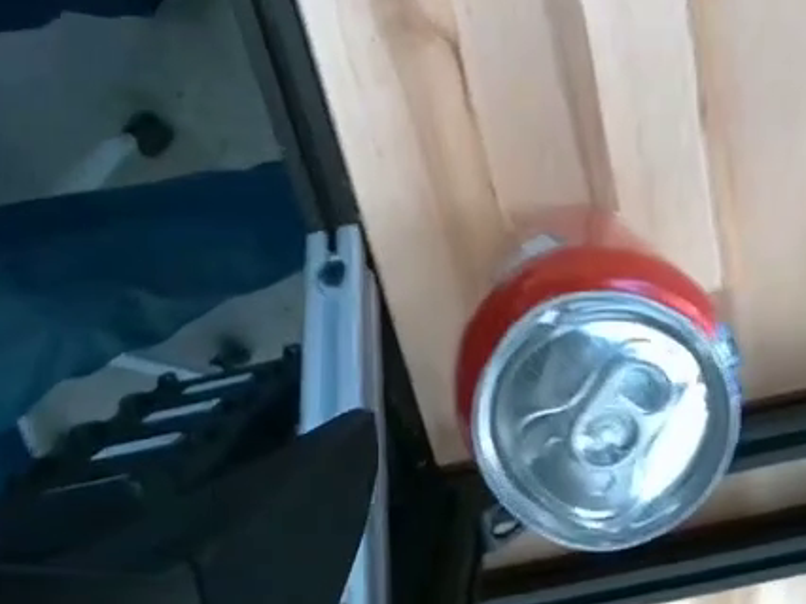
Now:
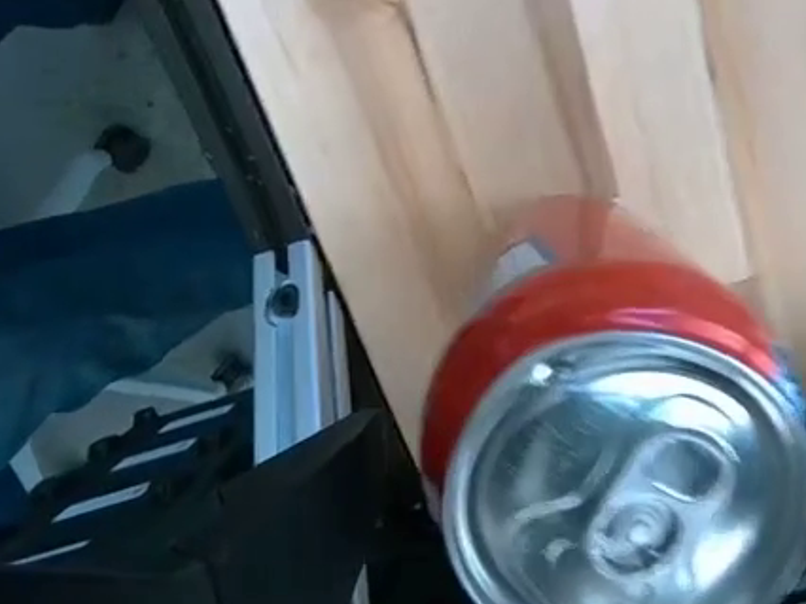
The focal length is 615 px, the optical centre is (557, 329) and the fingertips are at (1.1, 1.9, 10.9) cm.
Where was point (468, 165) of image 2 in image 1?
[495, 175]
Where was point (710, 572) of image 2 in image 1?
[661, 478]
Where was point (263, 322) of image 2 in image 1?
[314, 290]
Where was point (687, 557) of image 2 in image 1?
[642, 457]
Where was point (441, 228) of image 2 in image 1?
[469, 225]
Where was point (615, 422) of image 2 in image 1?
[598, 353]
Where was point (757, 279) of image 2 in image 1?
[730, 291]
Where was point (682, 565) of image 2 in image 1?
[638, 463]
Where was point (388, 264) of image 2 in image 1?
[422, 251]
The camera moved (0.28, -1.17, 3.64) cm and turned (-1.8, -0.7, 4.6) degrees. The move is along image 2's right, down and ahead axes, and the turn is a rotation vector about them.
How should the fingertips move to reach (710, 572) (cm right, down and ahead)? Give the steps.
Match in image 1: (661, 478)
Lens distortion: small
Without the rotation = (661, 478) rotated by (1.8, 0.7, -4.6) degrees = (679, 449)
Disparity in y = 449 - 572 = -123 px
Pixels from centre = 449 - 329 = 120 px
Depth = (focal length · move down - pixels from centre · move ahead) / disparity = (615 · (-1.17) - 120 · 3.64) / (-123) = (-719.55 - 436.8) / (-123) = -1156.35 / (-123) = 9.4 cm
Right of the camera = (x - centre x) · depth / focal length = (710 - 557) · 9.4 / 615 = 2.3 cm
Down from the camera = (y - centre y) · depth / focal length = (572 - 329) · 9.4 / 615 = 3.7 cm
Offset = (right, down, depth) - fingertips = (2.3, 3.7, 9.4) - (1.1, 1.9, 10.9) = (1.2, 1.8, -1.5) cm
If I closed now, would that point be between the fingertips? maybe
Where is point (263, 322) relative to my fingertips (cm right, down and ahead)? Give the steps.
Match in image 1: (314, 290)
Lens distortion: small
Without the rotation = (314, 290) rotated by (1.8, 0.7, -4.6) degrees = (319, 290)
Disparity in x = 319 - 263 = 56 px
Pixels from centre = 319 - 557 = -238 px
Depth = (focal length · move right - pixels from centre · move ahead) / disparity = (615 · 0.28 - (-238) · 3.64) / 56 = (172.2 - (-866.32)) / 56 = 1038.52 / 56 = 18.5 cm
Right of the camera = (x - centre x) · depth / focal length = (263 - 557) · 18.5 / 615 = -8.8 cm
Down from the camera = (y - centre y) · depth / focal length = (322 - 329) · 18.5 / 615 = -0.2 cm
Offset = (right, down, depth) - fingertips = (-8.8, -0.2, 18.5) - (1.1, 1.9, 10.9) = (-9.9, -2.1, 7.6) cm
If I closed now, would that point be between the fingertips? no
